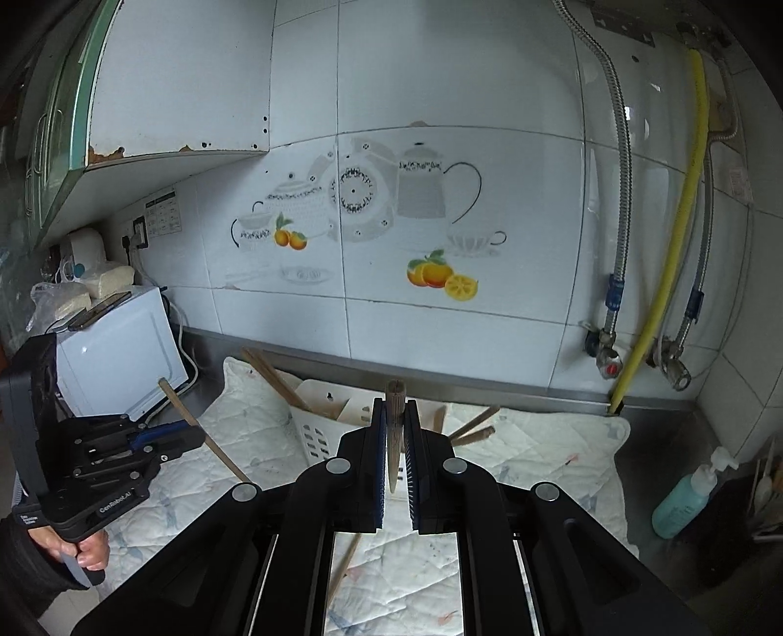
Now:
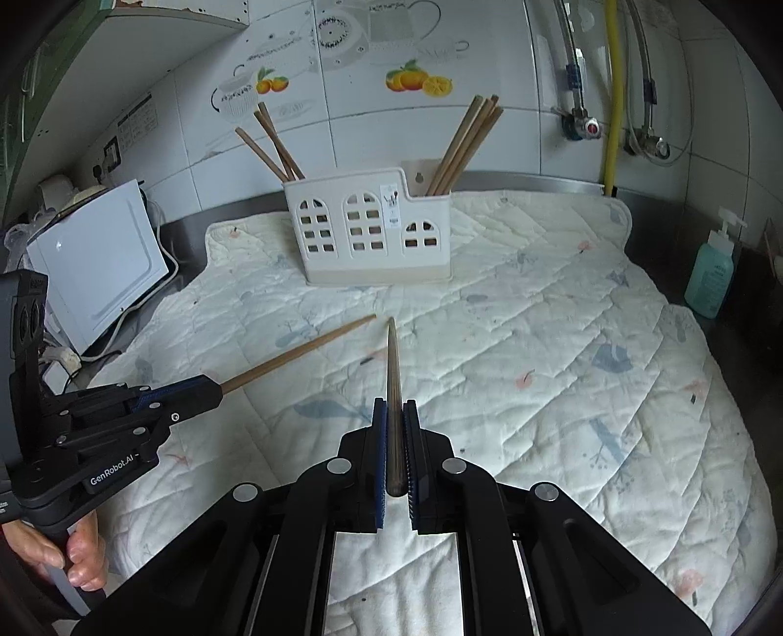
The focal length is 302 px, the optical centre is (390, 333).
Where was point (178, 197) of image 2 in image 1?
[200, 310]
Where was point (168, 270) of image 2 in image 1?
[187, 377]
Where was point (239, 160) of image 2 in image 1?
[257, 305]
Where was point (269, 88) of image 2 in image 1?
[288, 243]
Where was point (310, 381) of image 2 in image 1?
hidden
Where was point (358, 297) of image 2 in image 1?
hidden
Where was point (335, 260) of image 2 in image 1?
hidden
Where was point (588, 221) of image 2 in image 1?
[583, 436]
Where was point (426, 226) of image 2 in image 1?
hidden
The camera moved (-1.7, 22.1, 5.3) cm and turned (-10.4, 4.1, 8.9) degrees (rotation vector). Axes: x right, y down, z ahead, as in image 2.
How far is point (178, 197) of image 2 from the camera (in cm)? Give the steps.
In image 1: (200, 310)
Lens distortion: too large to triangulate
Depth ≈ 50.7 cm
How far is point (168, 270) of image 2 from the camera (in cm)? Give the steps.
In image 1: (187, 377)
Lens distortion: too large to triangulate
Depth ≈ 54.1 cm
